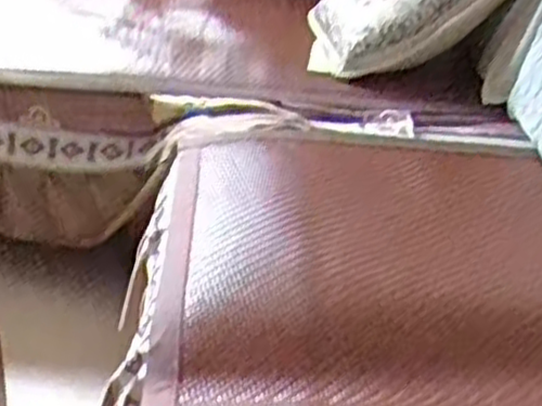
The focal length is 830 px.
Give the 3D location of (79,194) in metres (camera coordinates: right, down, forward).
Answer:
(-0.374, -0.016, 1.625)

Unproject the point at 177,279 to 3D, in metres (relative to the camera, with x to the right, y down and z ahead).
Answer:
(-0.121, 0.100, 1.068)

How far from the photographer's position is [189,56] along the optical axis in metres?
1.817

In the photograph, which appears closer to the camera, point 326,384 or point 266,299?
point 326,384

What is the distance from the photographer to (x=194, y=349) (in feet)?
3.117

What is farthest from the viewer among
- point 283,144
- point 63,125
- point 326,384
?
point 63,125

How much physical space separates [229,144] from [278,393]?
2.078ft

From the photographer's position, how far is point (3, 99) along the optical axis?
1597 mm

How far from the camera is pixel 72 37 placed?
1.885 m

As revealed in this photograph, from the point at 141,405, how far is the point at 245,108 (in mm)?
817

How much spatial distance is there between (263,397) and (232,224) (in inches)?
14.26

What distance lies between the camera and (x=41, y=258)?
1.751 meters

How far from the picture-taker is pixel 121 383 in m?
0.997

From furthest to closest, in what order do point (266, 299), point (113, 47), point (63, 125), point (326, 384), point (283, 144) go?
point (113, 47) > point (63, 125) > point (283, 144) > point (266, 299) > point (326, 384)

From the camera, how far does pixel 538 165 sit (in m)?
1.431

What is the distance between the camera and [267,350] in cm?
93.3

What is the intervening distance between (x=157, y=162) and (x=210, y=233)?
0.426 metres

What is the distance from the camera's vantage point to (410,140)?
1.473 metres

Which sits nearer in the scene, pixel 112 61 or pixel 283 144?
pixel 283 144

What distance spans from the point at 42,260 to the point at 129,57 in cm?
46.1

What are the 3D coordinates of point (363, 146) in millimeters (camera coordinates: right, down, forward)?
(169, -102, 1531)

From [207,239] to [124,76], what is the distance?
566mm

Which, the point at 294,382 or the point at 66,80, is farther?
the point at 66,80
